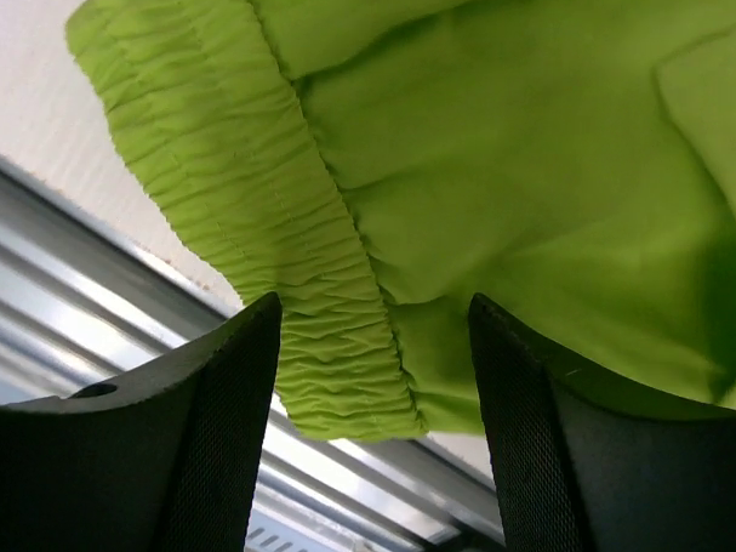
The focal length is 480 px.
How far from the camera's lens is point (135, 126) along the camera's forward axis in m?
0.133

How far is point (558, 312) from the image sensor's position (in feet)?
0.512

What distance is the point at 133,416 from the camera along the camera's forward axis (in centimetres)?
6.5

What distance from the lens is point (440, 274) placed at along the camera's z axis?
5.99 inches

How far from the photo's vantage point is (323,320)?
15.8cm

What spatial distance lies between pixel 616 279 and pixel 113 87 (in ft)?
0.535

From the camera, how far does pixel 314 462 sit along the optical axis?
0.265 meters

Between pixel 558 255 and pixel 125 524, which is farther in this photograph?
pixel 558 255

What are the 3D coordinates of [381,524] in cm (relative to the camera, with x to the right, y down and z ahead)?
(0.8, 15.2, 28.9)

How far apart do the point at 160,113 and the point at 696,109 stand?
0.151m

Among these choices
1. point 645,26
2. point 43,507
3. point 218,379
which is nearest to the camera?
point 43,507

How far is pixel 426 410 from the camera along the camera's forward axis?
17.8 centimetres

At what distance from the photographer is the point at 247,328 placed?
0.115m

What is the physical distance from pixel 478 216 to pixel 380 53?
55 mm

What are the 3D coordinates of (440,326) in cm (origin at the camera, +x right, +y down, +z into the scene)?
(2.5, 1.7, 16.2)

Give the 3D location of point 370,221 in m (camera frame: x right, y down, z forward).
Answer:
(0.001, -0.017, 0.147)

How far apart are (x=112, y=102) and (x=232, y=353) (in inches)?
3.28

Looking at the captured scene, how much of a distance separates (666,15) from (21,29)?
0.681ft

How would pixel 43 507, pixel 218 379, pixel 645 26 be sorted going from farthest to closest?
pixel 645 26, pixel 218 379, pixel 43 507

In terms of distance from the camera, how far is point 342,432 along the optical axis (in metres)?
0.181

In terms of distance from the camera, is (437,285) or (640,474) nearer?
(640,474)

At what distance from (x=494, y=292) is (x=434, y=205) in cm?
3.7
